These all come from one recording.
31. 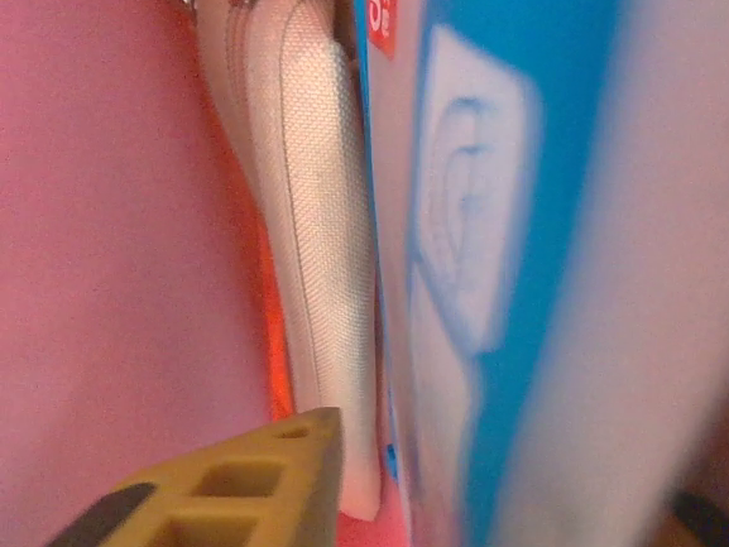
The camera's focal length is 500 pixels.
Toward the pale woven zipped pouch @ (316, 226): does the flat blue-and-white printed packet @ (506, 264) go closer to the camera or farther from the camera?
farther
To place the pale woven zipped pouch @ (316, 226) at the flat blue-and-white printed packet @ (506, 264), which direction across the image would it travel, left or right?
right
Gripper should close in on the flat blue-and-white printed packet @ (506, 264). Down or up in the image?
up
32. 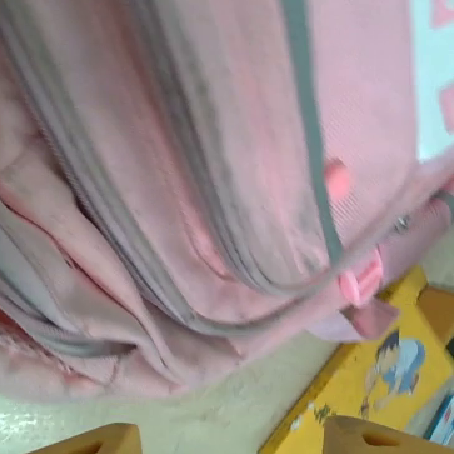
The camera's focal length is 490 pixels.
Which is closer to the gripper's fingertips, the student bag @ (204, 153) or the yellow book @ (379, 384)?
student bag
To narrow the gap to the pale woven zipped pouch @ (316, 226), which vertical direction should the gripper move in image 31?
up
